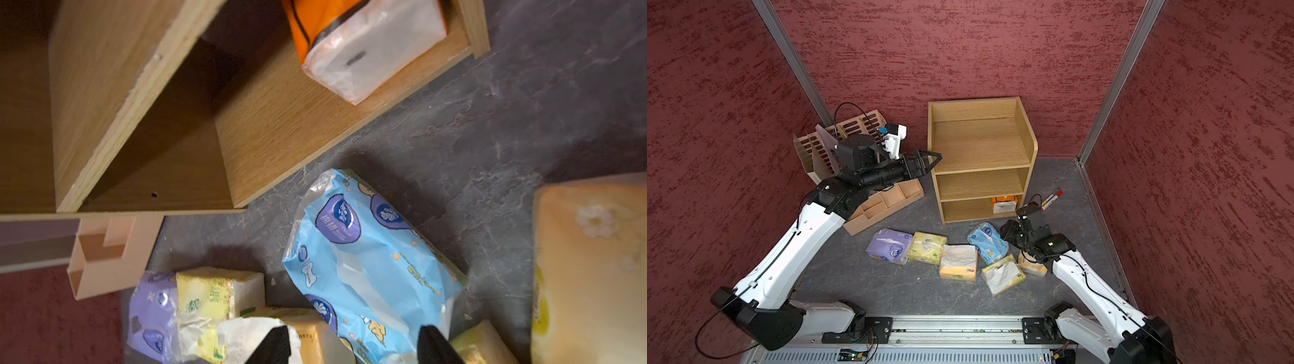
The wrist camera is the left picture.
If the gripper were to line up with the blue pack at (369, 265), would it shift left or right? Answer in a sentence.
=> From the hand's current position, the blue pack at (369, 265) is to the right.
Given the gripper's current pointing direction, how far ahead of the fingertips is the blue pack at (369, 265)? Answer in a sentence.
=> For the fingertips to be even with the blue pack at (369, 265), the arm must advance 8.9 cm.
